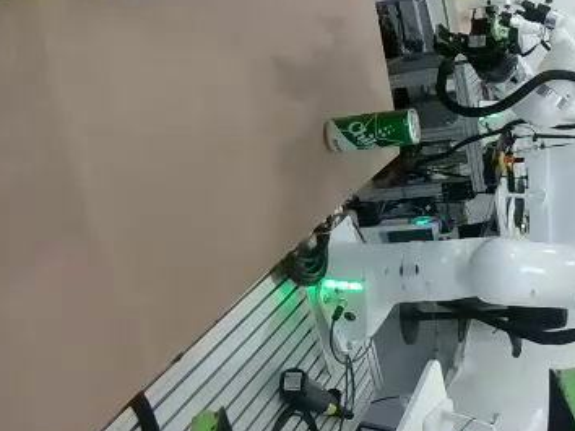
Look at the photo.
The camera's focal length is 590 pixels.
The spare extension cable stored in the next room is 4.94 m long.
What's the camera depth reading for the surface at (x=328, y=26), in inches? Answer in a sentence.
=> The surface at (x=328, y=26) is at a depth of 35.2 inches.
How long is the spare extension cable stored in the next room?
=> 4.94 m
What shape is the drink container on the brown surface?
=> It is a cylinder.
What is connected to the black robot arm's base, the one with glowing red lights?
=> The arm is white and its lights are green; cables are connected to its base.
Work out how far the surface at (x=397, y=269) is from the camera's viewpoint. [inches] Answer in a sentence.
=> The camera's distance to the surface at (x=397, y=269) comes out to 39.9 inches.
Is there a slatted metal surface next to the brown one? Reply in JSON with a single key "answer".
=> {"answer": "yes"}
